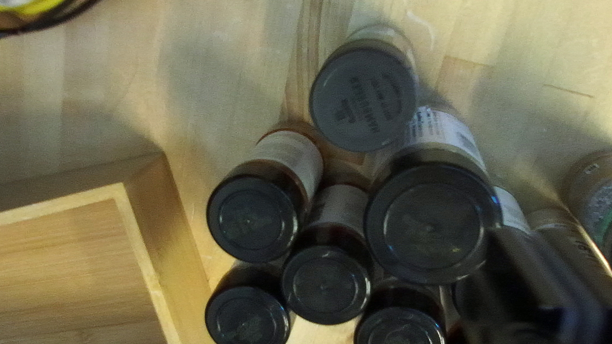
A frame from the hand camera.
How much distance separates the camera from pixel column 124, row 47? Answer in cm. Roughly is fine.
=> 36 centimetres
Pixel column 174, row 307: less than 20 centimetres from camera? Reply YES or NO.
=> NO
between the jars seen at column 433, row 220 and pixel column 460, row 106 which is further from camera
=> Pixel column 460, row 106
Seen from the camera, which is farther off, pixel column 131, row 121 or pixel column 536, row 35?
=> Pixel column 131, row 121
Let me know the depth of pixel column 54, row 188. Answer in cm. Roughly is fine.
=> 35 centimetres
